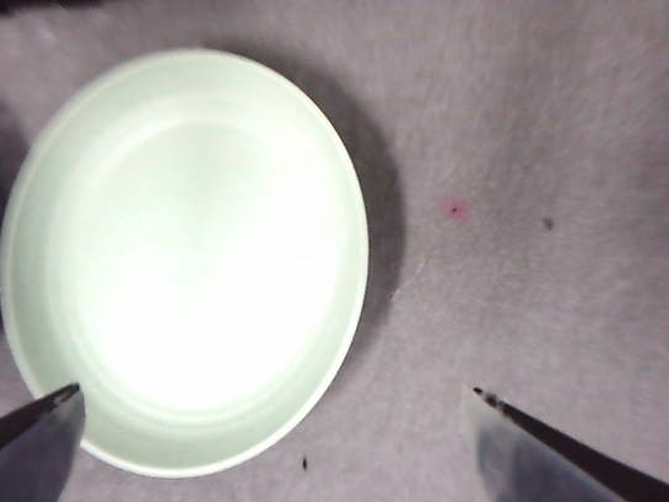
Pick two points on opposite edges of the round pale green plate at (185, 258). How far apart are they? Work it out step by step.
Physical span ≈ 19.9 cm
Opposite edges: (184, 49), (184, 476)
Apparent span = 476 - 49 = 427 px
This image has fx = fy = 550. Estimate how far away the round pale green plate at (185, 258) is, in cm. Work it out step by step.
Depth = focal length * physical span / apparent span = 550 * 19.9 / 427 = 25.6 cm
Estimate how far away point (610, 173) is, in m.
0.217
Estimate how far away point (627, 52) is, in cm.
21.8
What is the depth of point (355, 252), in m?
0.248
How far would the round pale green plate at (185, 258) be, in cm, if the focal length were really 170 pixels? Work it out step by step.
Depth = focal length * physical span / apparent span = 170 * 19.9 / 427 = 7.9 cm
